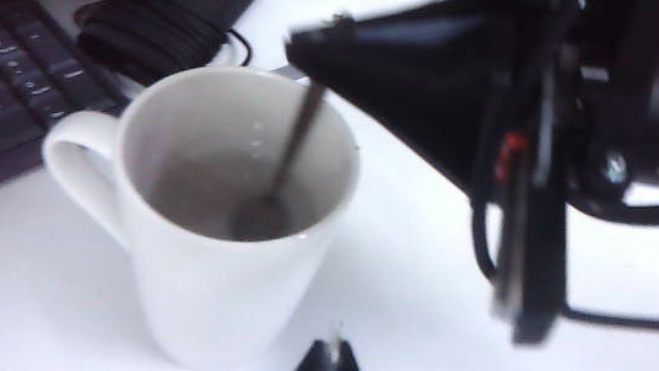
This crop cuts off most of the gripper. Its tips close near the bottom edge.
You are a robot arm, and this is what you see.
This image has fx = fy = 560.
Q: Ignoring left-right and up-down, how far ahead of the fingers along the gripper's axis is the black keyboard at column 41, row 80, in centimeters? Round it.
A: 21
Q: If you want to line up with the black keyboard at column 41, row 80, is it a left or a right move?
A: left
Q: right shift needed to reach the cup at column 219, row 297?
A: no
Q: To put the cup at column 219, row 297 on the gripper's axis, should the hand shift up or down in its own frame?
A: down
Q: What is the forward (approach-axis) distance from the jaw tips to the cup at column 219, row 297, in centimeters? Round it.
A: 8
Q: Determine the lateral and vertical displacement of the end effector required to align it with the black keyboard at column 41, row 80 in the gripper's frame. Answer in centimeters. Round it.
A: 18 left, 4 down
